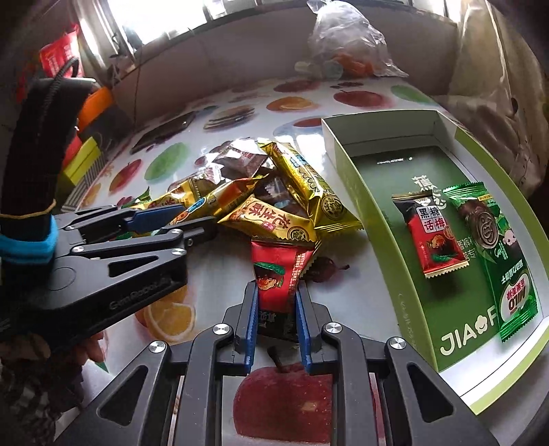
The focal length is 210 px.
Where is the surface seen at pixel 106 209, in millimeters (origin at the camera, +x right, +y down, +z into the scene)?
(-140, -20, 135)

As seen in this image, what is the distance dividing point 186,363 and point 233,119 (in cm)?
34.0

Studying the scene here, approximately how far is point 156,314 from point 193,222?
0.08 meters

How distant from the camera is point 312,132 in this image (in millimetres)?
227

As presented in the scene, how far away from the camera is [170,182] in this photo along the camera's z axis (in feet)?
0.80

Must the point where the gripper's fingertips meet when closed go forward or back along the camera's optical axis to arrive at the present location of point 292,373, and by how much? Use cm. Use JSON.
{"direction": "back", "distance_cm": 2.8}

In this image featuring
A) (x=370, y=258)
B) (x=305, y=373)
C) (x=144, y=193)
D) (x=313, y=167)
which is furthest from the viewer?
(x=144, y=193)

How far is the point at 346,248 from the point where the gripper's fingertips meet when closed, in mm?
55

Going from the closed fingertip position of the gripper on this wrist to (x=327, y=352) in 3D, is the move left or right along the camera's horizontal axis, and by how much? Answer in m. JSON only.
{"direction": "right", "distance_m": 0.019}

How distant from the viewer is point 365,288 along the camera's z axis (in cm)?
11.8

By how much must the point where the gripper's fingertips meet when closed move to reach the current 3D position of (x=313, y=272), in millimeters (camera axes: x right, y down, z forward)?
(24, -11, 4)

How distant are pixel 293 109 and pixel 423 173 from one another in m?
0.21

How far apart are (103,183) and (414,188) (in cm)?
52.6

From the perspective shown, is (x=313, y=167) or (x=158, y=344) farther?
(x=313, y=167)

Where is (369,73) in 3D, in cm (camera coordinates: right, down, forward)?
(20.3, -34.0, 31.8)

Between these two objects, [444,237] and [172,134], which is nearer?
[444,237]

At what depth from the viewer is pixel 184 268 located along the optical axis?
9.5 cm

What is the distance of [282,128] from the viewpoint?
24.8 centimetres

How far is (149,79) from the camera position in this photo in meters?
0.42

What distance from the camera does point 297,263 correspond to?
11.5cm

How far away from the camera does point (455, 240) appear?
3.98 inches

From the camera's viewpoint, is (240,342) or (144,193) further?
(144,193)

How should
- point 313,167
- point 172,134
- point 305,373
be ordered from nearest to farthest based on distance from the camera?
1. point 305,373
2. point 313,167
3. point 172,134

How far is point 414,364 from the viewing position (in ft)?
0.17

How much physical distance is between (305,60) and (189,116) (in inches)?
10.87

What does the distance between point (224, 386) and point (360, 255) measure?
0.12 metres

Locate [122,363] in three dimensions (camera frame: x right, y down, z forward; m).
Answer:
(-0.131, 0.113, 0.121)
